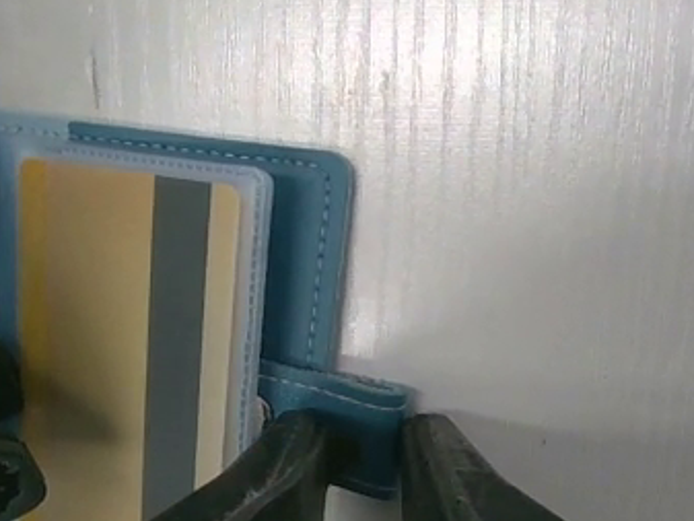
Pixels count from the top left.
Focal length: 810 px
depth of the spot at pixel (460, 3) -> 13.9 cm.
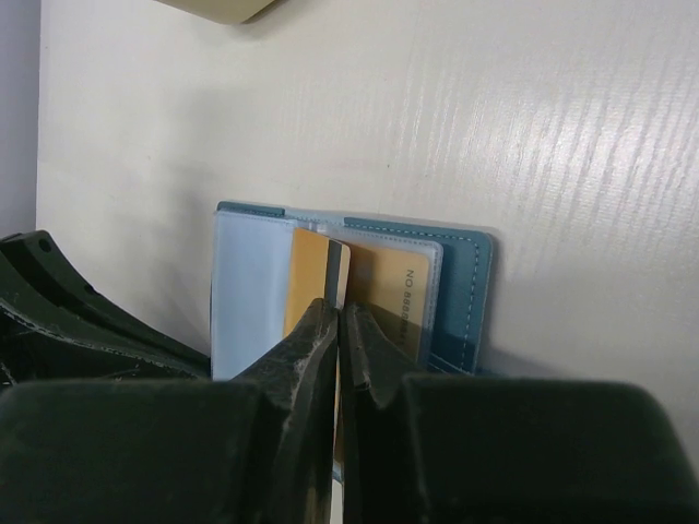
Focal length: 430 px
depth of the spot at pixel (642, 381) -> 10.9 cm.
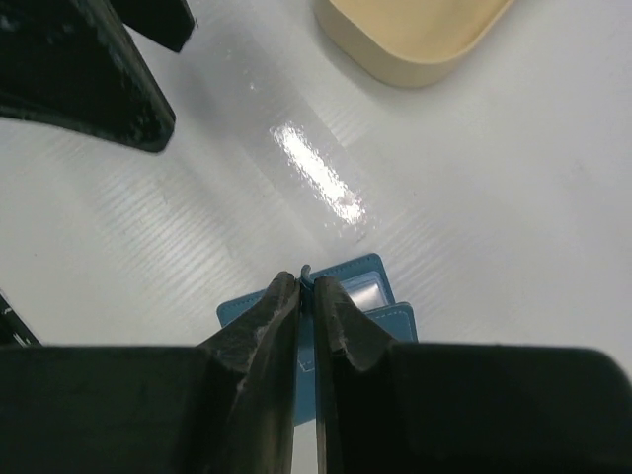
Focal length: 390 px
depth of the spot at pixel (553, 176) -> 24.5 cm.
